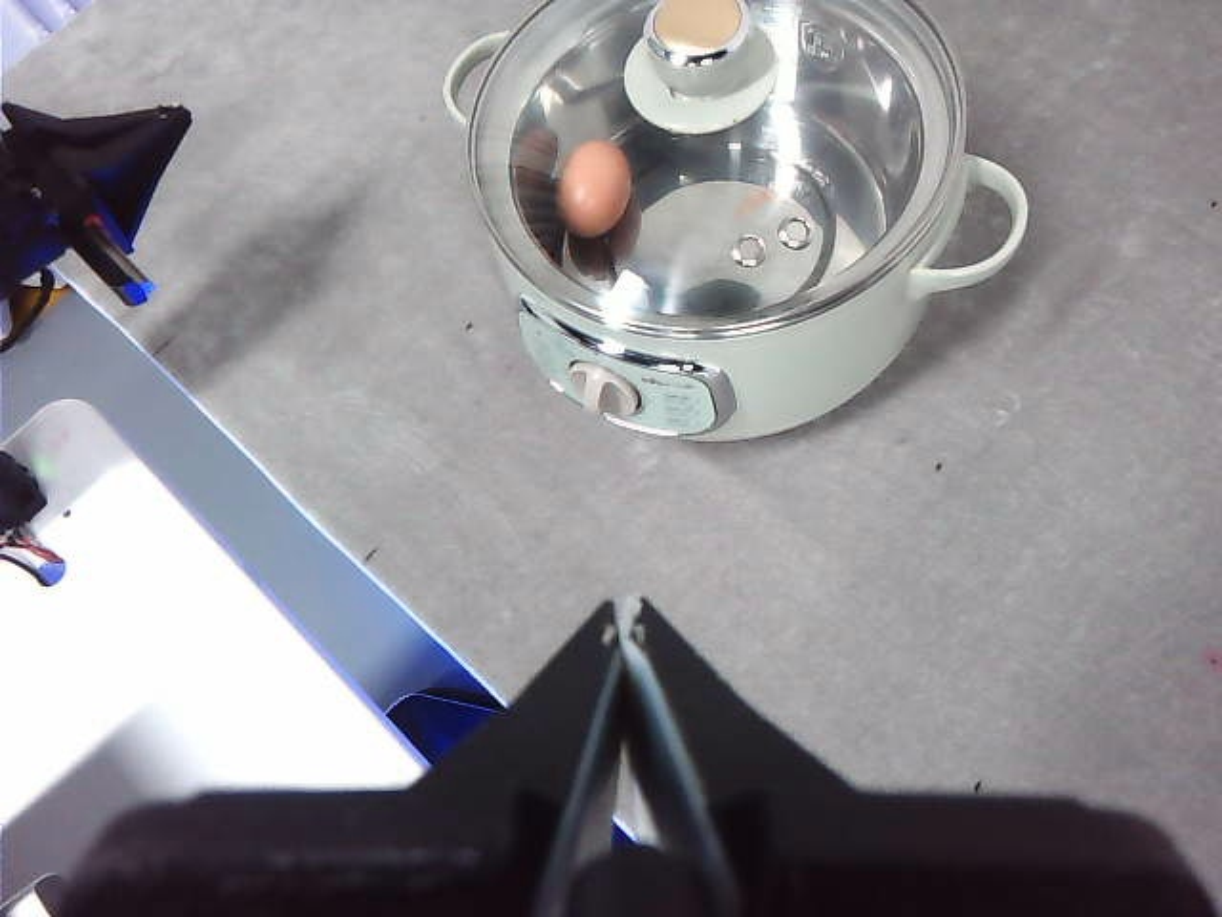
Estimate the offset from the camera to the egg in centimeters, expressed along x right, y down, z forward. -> (-1.6, -14.7, 47.0)
